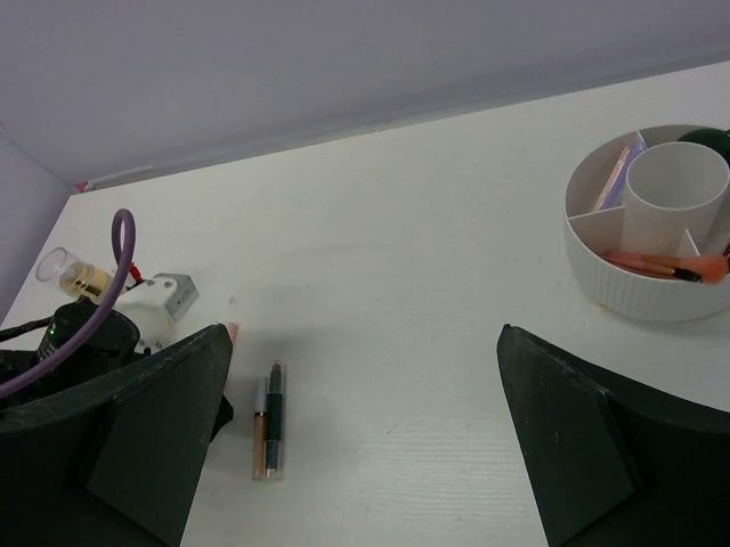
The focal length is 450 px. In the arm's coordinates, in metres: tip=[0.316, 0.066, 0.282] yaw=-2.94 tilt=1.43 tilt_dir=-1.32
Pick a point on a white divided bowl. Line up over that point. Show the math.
White divided bowl: pixel (640, 296)
Going straight down, the gripper lands at: (488, 466)
Gap right in the picture: about 0.137 m
Gap up in the picture: about 0.101 m
Picture right, in the arm's axes = (cos(yaw), sin(yaw)) = (cos(-2.94), sin(-2.94)) = (-0.980, -0.200)
Picture up, in the arm's axes = (-sin(yaw), cos(yaw)) = (0.200, -0.980)
Move = gap right * picture right + gap up * picture up = 0.137 * (-0.980, -0.200) + 0.101 * (0.200, -0.980) = (-0.114, -0.126) m
New position = tip + move = (0.316, 0.066) + (-0.114, -0.126) = (0.202, -0.060) m
Distance to move = sqrt((-0.114)^2 + (-0.126)^2) = 0.170 m
Lined up before the move (within 0.02 m)? 0.170 >= 0.02, so no
